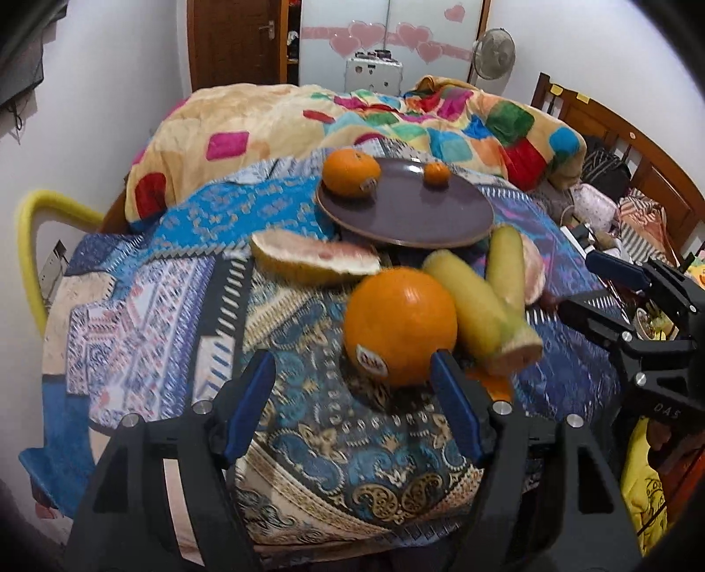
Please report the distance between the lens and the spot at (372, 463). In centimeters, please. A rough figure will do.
12
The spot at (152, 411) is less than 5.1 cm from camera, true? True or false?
False
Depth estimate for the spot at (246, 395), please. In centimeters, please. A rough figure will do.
8
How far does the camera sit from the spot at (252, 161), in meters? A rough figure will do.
0.45
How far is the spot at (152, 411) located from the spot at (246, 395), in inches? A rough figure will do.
5
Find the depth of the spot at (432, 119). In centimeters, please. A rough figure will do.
62
